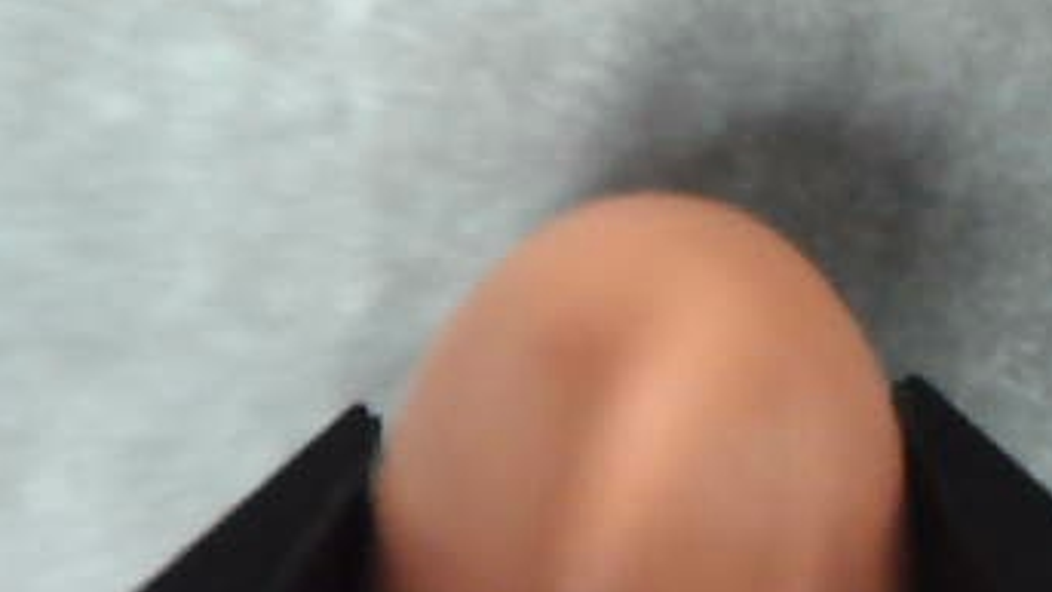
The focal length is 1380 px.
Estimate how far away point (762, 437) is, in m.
0.089
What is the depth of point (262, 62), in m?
0.146
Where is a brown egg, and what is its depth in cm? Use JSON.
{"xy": [642, 584], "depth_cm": 8.3}
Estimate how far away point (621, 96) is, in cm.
14.1
